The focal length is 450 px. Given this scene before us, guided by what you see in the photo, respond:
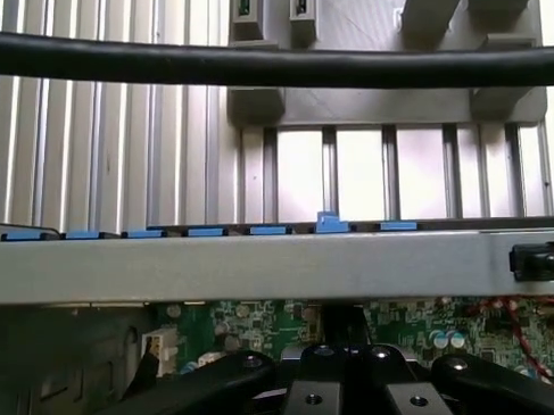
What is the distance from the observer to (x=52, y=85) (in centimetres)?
32.0

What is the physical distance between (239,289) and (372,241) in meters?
0.04

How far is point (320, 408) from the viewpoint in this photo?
0.285 ft

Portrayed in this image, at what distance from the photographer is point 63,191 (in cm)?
30.6

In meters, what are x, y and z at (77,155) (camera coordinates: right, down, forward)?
(-0.134, -0.035, 0.310)

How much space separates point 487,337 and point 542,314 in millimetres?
34

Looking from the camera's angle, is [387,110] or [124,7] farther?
[124,7]

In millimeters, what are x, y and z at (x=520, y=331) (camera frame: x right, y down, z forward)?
(138, 71, 245)

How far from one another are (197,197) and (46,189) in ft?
0.34

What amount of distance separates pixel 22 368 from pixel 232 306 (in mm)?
121

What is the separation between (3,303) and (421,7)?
0.26 metres

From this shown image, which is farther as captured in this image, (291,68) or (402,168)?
(402,168)

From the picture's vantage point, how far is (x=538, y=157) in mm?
277

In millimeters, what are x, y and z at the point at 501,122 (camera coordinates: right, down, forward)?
(146, -56, 281)

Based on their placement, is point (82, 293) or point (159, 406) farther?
point (82, 293)

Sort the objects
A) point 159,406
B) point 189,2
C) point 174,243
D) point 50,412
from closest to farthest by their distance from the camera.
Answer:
1. point 159,406
2. point 174,243
3. point 50,412
4. point 189,2

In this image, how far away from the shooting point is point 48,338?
0.610ft

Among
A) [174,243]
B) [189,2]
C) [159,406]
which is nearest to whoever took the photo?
[159,406]

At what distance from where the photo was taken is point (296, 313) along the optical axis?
0.27m

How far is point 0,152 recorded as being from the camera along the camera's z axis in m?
0.32

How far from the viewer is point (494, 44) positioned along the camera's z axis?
24.6cm

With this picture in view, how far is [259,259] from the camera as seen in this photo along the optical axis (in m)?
0.12

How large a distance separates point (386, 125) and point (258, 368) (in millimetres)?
219
